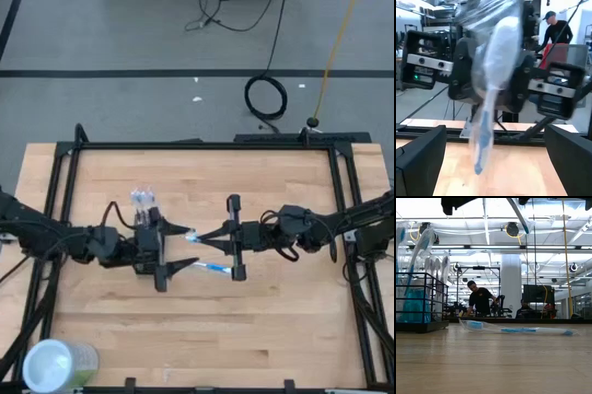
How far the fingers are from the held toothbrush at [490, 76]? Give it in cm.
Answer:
3.3 cm
